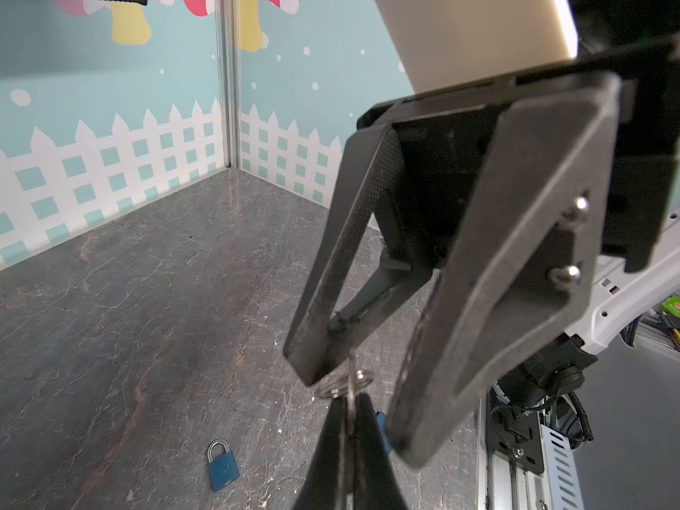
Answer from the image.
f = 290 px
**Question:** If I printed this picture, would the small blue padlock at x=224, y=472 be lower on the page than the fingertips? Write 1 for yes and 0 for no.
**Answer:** 1.

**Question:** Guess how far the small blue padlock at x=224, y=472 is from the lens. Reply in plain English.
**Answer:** The camera sees the small blue padlock at x=224, y=472 at a depth of 296 millimetres.

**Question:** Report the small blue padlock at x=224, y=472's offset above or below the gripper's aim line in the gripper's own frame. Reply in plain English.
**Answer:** The TCP, moving up or down in the tool frame to center on the small blue padlock at x=224, y=472, needs to go 238 millimetres down.

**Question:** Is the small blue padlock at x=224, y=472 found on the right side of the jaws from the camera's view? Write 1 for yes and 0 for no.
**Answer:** 0

